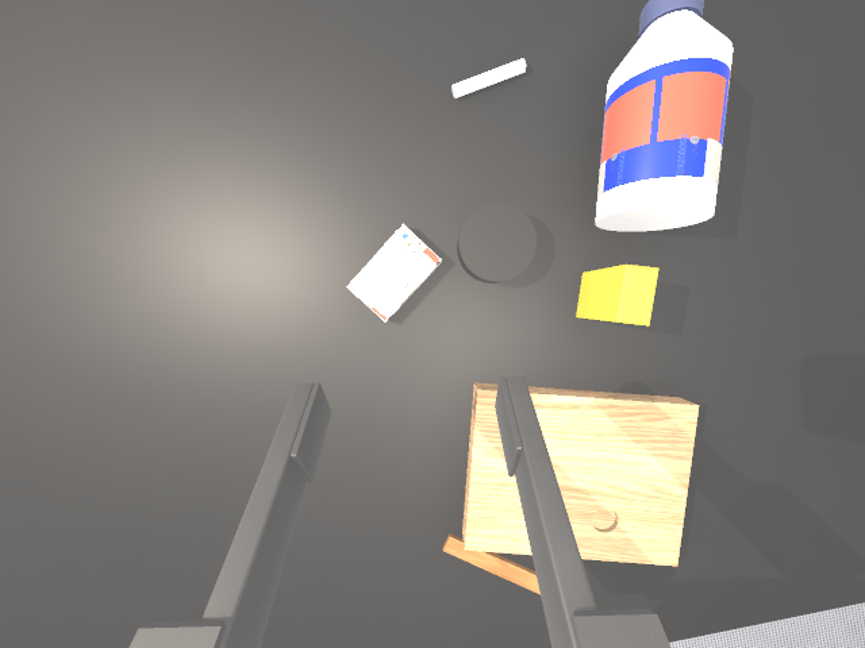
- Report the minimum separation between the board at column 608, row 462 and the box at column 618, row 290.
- 2.0 inches
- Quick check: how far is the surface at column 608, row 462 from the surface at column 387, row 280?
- 7.7 inches
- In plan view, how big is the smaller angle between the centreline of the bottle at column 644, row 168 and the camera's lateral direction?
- 87 deg
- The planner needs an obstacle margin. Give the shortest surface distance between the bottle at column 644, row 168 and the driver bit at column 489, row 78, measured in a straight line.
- 2.1 inches
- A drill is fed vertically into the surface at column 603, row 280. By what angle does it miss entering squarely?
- 90 deg
